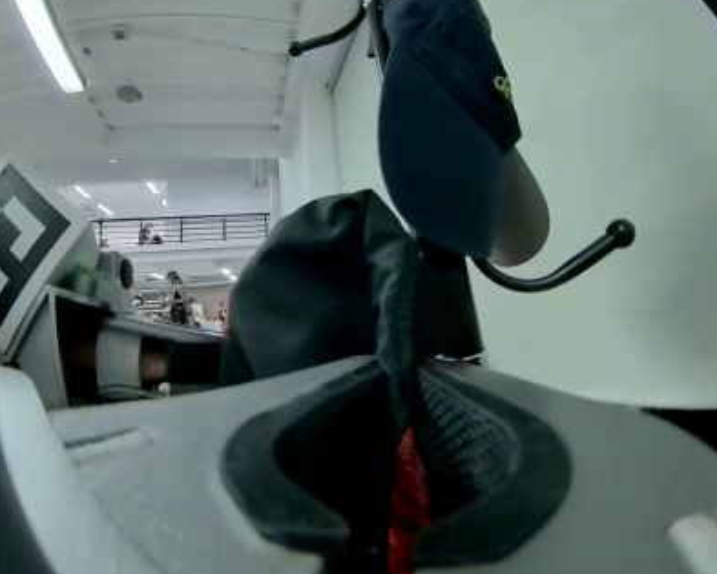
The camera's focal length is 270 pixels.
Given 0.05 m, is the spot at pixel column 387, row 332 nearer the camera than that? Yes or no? No.
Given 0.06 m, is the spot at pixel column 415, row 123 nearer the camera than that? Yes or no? No.
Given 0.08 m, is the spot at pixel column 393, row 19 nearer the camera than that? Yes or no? No.
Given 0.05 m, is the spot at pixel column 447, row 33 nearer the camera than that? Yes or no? No.
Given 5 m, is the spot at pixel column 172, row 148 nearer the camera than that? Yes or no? Yes.
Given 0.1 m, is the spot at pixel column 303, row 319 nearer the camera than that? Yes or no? No.
